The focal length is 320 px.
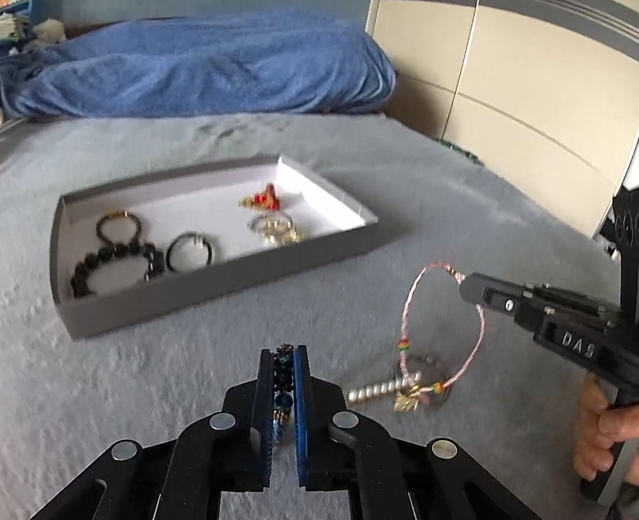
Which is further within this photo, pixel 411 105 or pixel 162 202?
pixel 411 105

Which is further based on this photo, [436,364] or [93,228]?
[93,228]

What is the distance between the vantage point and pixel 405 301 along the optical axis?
282 mm

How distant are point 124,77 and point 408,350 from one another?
3.207 ft

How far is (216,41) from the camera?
2.810 ft

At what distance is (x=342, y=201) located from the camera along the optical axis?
356 millimetres

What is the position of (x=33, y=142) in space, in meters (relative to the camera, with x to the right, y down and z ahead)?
(-0.638, -0.289, 0.473)

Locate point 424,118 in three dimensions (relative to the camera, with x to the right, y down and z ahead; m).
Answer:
(0.580, -0.762, 1.548)

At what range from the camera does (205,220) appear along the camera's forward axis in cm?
32.3

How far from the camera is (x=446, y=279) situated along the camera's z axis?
1.062ft

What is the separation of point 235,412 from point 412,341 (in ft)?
0.635

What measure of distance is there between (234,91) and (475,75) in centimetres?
112.5

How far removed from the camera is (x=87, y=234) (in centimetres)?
26.6

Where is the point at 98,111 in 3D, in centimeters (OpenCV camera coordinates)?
(-60.0, -43.3, 66.7)

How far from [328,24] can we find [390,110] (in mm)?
877

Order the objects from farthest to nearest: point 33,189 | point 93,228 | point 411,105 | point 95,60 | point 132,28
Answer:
1. point 411,105
2. point 132,28
3. point 95,60
4. point 33,189
5. point 93,228

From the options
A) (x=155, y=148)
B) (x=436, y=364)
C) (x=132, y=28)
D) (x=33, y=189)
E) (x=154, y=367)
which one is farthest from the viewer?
(x=132, y=28)

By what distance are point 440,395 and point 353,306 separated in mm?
102

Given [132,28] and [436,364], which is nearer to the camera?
[436,364]

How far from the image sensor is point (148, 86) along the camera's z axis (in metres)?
0.712

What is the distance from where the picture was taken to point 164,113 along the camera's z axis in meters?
0.759

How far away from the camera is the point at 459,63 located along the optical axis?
4.112ft

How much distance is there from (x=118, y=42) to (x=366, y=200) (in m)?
1.060
